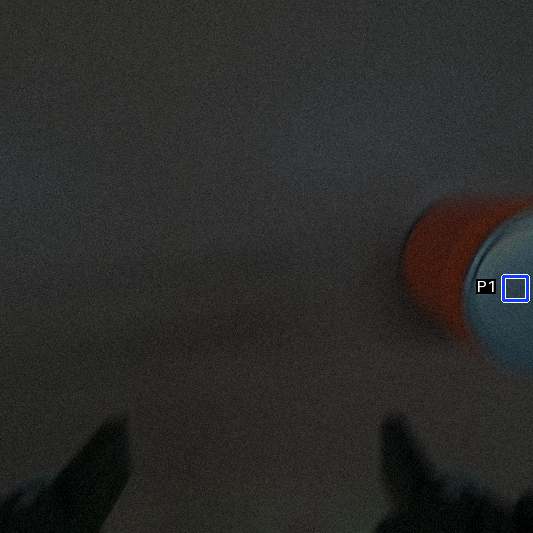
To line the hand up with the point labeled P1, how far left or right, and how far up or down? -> 23.6 centimetres right and 1.2 centimetres up
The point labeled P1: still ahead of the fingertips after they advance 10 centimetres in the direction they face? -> Yes
